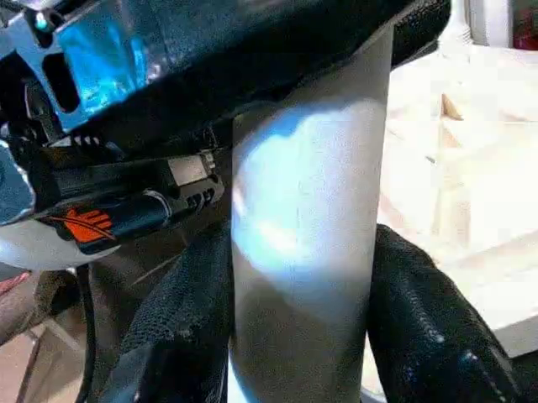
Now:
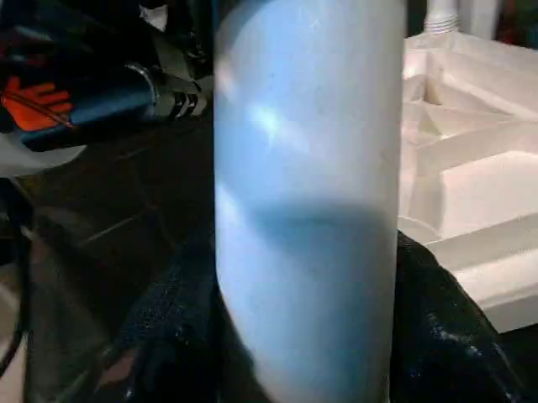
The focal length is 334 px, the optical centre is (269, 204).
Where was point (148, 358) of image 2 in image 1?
on the gripper
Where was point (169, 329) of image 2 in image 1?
on the gripper
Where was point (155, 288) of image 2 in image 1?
on the gripper
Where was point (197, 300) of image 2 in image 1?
on the gripper
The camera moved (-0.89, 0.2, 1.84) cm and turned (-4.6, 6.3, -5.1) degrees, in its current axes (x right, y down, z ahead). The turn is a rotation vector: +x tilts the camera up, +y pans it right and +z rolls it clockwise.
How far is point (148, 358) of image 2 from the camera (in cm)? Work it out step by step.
Same point in image 1: it moves with the camera, so can't triangulate
Depth by eye ≈ 5.7 cm
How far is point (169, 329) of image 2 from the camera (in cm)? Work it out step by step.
Same point in image 1: it moves with the camera, so can't triangulate
Depth by eye ≈ 6.1 cm
